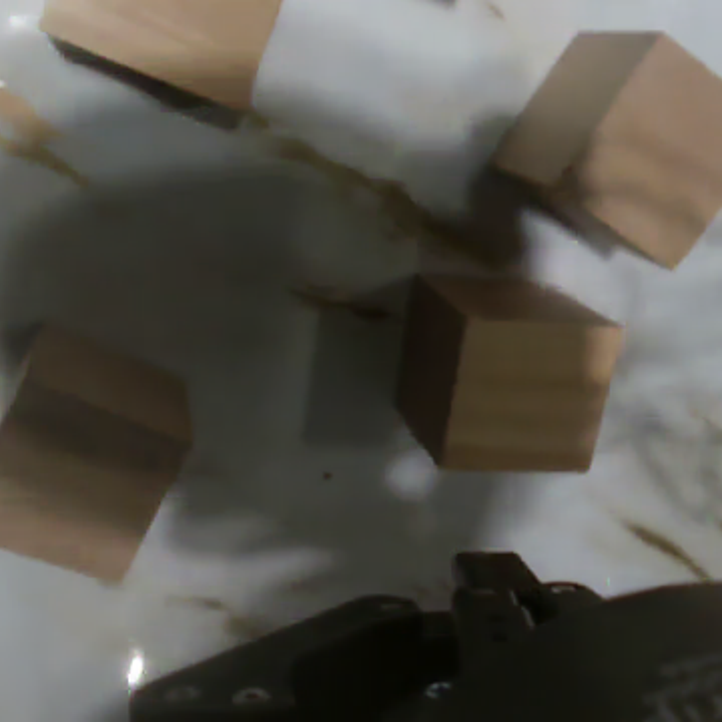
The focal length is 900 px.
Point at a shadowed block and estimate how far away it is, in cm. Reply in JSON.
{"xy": [510, 353], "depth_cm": 31.7}
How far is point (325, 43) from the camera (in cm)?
32.4
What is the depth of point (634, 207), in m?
0.30
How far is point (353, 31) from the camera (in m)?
0.33
